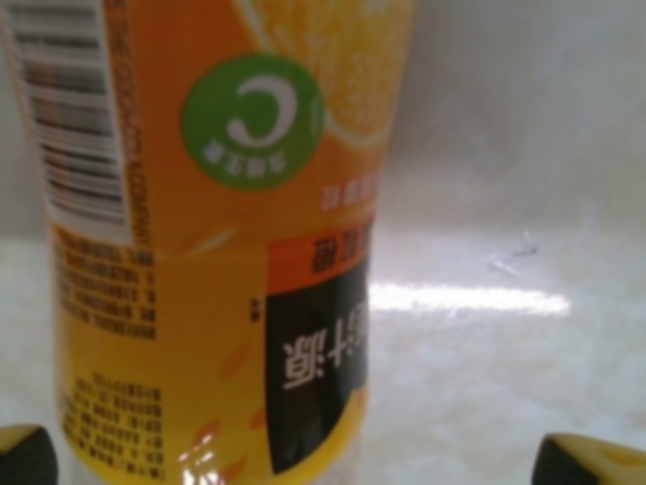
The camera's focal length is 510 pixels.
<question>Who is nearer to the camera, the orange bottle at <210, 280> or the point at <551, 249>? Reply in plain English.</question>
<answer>Looking at the orange bottle at <210, 280> and the point at <551, 249>, the camera sits closer to the orange bottle at <210, 280>.</answer>
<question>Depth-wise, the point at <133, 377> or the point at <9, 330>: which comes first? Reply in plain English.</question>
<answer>Of the point at <133, 377> and the point at <9, 330>, the shallower in depth is the point at <133, 377>.</answer>
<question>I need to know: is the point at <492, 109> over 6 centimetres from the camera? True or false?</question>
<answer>true</answer>
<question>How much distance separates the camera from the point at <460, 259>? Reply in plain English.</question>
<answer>The estimated depth of the point at <460, 259> from the camera is 13.3 centimetres.</answer>
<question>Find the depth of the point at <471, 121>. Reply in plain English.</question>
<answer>The point at <471, 121> lies at roughly 12.0 centimetres from the camera.</answer>
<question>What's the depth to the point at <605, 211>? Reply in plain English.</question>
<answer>The distance from the camera to the point at <605, 211> is 13.1 centimetres.</answer>
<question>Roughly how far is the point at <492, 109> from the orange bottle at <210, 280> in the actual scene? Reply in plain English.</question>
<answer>The orange bottle at <210, 280> lies at a distance from the point at <492, 109> of about 8.4 centimetres.</answer>
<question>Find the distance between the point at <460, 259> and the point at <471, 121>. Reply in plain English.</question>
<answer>The 3D distance between the point at <460, 259> and the point at <471, 121> comes to 3.5 centimetres.</answer>
